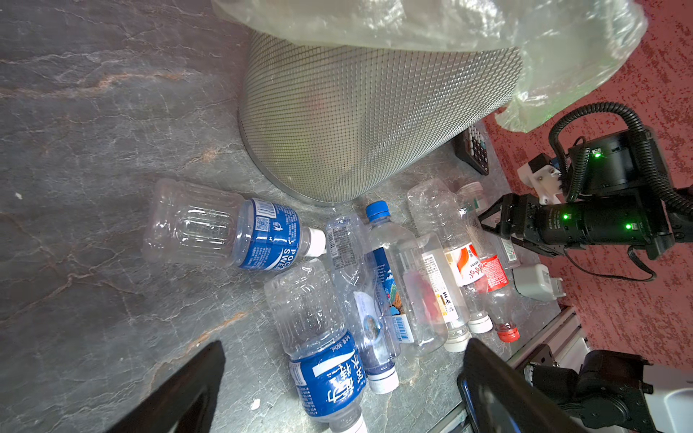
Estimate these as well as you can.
Please compare the spot at <176, 27> and the spot at <121, 213> and say which is nearer to the camera.
Answer:
spot at <121, 213>
Please compare the spot at <507, 407> and the spot at <257, 362> and say which is nearer to the camera.
Answer:
spot at <507, 407>
Please compare the spot at <323, 38> and the spot at <390, 170> and say which is nearer to the camera.
Answer:
spot at <323, 38>
Find the distance between the spot at <172, 340> and the spot at <257, 362>. (Unit: mm) Number only.
Answer:
76
Estimate the true distance between the spot at <390, 170> and the spot at <121, 213>. (Unit: mm) Number only.
Answer:
260
Please verify whether the lens is less than 140 mm from the spot at <172, 340>.
Answer:
No
